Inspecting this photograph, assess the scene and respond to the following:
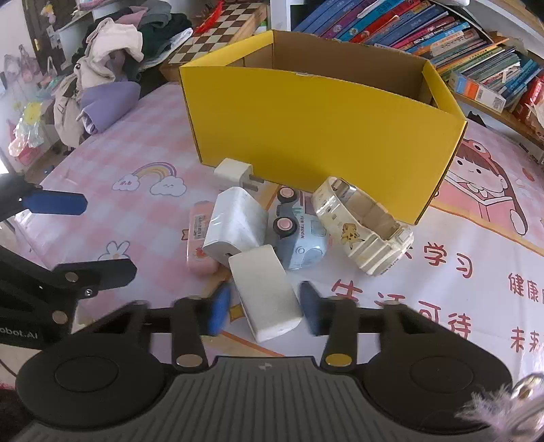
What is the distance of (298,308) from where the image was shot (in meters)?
0.128

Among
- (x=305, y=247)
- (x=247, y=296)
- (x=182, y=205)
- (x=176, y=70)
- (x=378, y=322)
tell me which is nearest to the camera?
(x=378, y=322)

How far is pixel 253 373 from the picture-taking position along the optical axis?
49 millimetres

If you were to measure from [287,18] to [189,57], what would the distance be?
22.7 centimetres

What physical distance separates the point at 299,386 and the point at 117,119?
19.34 inches

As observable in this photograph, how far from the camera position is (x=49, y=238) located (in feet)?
0.744

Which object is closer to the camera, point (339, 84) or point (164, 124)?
point (339, 84)

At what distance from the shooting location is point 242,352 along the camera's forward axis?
158 mm

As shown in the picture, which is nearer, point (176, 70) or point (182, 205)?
point (182, 205)

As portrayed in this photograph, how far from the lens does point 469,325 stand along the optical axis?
0.490 ft

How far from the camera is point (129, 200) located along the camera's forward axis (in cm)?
25.4

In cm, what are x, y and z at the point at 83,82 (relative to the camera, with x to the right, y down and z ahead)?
(-37.9, -30.4, 37.2)

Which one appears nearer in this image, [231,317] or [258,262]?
[258,262]

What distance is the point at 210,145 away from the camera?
0.819 feet

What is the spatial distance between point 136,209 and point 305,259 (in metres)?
0.181

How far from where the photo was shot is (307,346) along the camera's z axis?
15.8 cm

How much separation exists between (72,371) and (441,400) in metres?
0.082

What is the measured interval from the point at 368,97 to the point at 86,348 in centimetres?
19.4

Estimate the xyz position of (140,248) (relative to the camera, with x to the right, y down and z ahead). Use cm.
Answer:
(-11.2, 2.0, 21.4)

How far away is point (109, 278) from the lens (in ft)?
0.384

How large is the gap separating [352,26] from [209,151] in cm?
49.5

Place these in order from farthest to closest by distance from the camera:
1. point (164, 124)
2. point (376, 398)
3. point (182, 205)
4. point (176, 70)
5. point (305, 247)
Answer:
point (176, 70) > point (164, 124) > point (182, 205) > point (305, 247) > point (376, 398)

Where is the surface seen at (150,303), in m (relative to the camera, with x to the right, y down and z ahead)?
(-0.089, 0.061, 0.181)
